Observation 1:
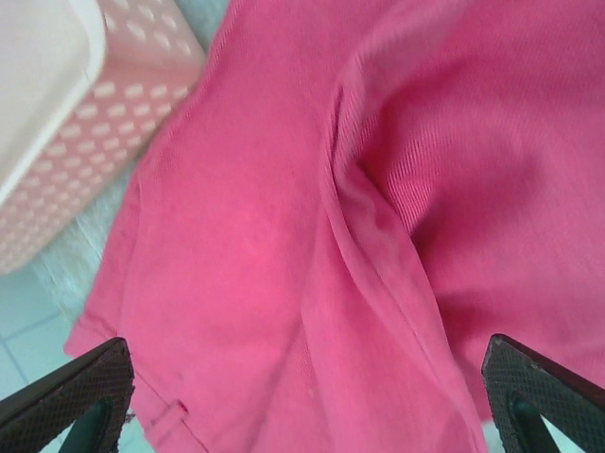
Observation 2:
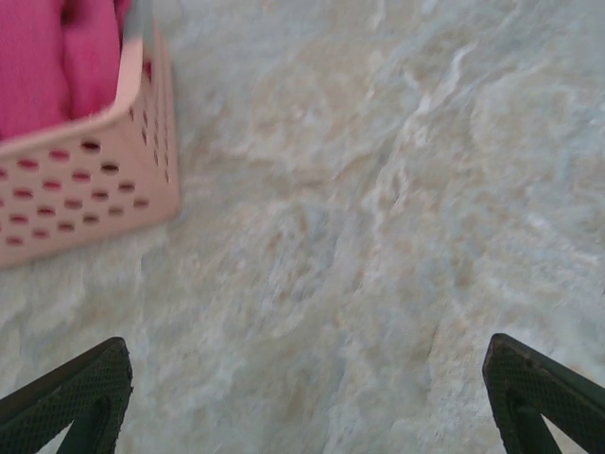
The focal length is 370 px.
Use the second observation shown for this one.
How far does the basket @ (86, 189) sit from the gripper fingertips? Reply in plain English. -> About 0.155 m straight-line.
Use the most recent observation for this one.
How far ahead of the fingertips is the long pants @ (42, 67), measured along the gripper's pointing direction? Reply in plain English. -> Roughly 0.128 m.
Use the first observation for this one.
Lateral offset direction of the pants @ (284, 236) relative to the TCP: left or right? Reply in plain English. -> Going by the photo, left.
